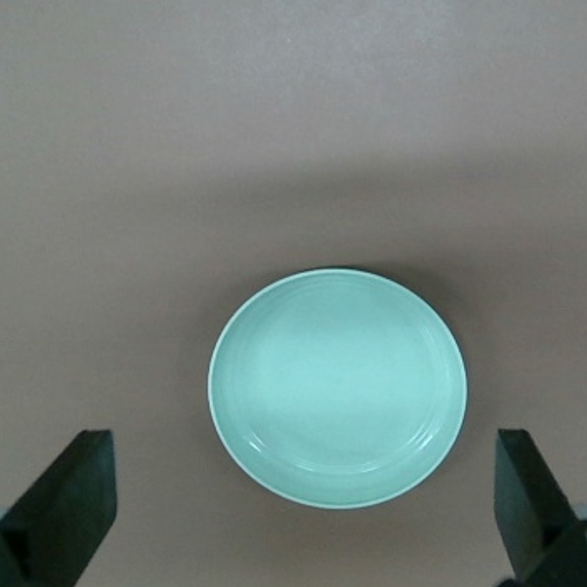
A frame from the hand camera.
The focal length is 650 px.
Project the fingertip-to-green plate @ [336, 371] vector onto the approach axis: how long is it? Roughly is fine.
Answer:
Approximately 336 millimetres.
